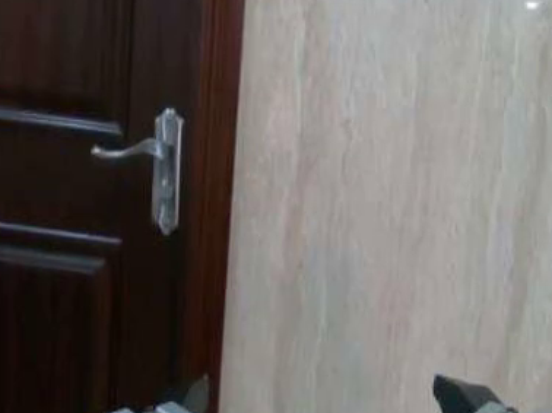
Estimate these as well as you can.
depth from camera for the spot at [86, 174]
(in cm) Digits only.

79.4

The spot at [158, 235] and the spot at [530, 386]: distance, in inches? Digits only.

24.3

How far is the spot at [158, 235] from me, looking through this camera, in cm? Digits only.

79.8

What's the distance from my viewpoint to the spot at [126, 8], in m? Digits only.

0.772

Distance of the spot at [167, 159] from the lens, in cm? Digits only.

77.1

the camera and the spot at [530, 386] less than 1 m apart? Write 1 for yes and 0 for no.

1

